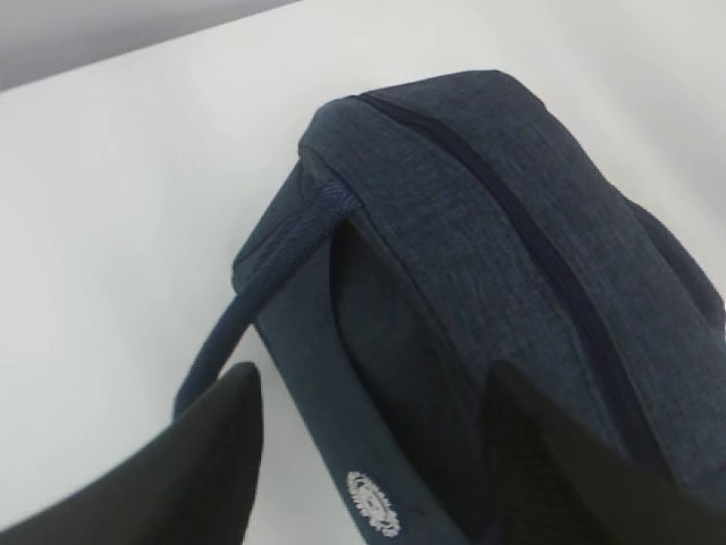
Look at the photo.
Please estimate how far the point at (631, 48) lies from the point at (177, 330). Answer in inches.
~16.9 inches
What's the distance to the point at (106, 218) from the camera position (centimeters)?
Around 34.2 centimeters.
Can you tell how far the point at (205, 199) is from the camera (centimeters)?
About 35.7 centimeters from the camera.
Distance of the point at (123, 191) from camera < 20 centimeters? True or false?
false
